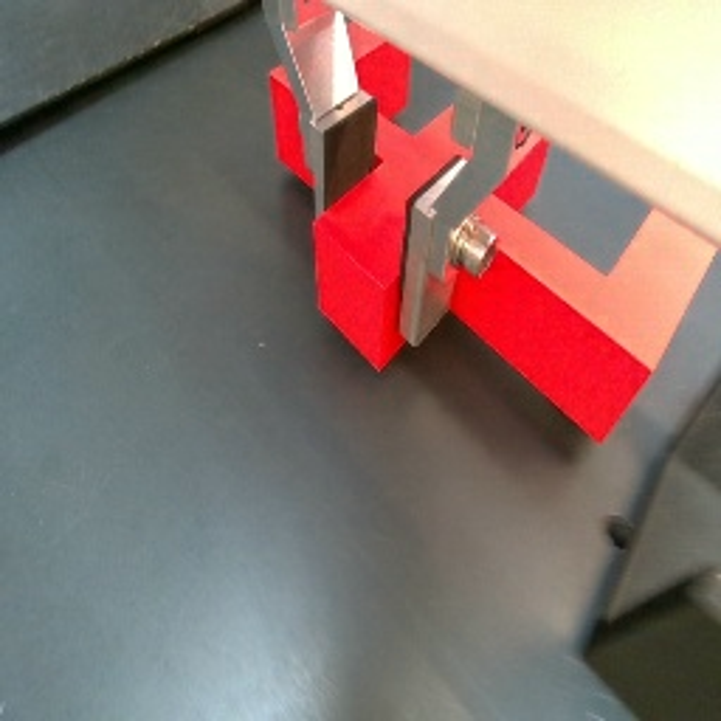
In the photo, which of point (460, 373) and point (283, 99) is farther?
point (283, 99)

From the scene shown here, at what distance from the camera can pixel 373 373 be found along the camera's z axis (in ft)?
0.51

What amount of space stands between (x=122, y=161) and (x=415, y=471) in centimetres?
17.3

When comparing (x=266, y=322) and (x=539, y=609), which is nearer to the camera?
(x=539, y=609)

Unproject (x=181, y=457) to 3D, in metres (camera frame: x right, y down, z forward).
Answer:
(-0.054, 0.022, 0.140)

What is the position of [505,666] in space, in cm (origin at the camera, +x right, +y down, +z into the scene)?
(4.1, 6.0, 11.6)

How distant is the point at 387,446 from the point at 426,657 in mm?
48

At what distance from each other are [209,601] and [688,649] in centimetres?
11.1

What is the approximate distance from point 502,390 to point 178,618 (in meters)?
0.12

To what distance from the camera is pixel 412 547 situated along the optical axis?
0.13 m

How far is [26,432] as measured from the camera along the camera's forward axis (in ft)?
0.47

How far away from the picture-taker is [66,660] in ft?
0.37

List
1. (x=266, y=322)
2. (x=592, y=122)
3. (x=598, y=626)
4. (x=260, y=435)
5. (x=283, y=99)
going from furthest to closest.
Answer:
(x=283, y=99)
(x=266, y=322)
(x=260, y=435)
(x=598, y=626)
(x=592, y=122)

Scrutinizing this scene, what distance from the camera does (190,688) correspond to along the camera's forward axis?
0.366ft

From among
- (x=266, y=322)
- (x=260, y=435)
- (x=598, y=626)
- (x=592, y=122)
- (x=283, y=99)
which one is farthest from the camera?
(x=283, y=99)

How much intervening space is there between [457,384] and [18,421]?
14.8 centimetres

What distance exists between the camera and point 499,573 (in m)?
0.13

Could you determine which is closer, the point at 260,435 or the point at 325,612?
the point at 325,612

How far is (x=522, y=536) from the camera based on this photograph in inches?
5.16

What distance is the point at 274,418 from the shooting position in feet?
0.48

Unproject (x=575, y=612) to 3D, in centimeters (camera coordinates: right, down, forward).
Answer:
(6.3, 5.2, 12.2)

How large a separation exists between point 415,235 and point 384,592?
76 mm

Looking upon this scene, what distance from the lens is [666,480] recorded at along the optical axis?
13.3 cm
